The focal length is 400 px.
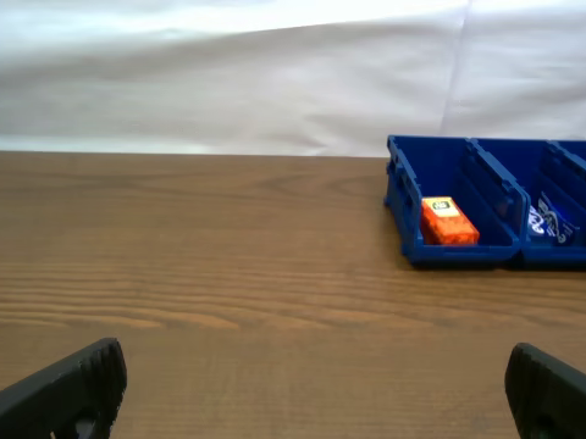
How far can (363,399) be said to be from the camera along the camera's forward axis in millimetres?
264

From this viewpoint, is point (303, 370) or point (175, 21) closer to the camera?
point (303, 370)

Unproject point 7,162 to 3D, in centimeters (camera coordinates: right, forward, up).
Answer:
(-40.5, 57.4, 8.1)

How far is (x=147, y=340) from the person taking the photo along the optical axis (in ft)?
1.005

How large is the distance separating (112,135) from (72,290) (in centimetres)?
31.8

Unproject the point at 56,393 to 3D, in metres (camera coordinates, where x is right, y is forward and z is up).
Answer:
(-0.046, 0.078, -0.034)

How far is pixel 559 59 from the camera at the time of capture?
51.5cm

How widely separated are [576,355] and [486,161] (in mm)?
196

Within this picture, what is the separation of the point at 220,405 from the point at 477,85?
0.512m

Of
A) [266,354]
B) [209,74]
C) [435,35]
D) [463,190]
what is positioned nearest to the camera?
[266,354]

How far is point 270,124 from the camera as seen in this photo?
1.897 ft

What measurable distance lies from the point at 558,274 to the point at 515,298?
0.067 m

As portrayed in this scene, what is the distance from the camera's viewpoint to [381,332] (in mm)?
315

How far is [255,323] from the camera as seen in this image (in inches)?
12.68

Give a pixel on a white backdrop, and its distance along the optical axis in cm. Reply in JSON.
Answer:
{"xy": [195, 73], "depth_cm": 54.8}

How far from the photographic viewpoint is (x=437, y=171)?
1.539 feet

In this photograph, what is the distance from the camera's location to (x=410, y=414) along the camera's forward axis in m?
0.255

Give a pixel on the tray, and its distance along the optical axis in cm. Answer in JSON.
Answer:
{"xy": [463, 255], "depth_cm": 36.0}

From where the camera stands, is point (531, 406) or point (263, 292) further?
point (263, 292)
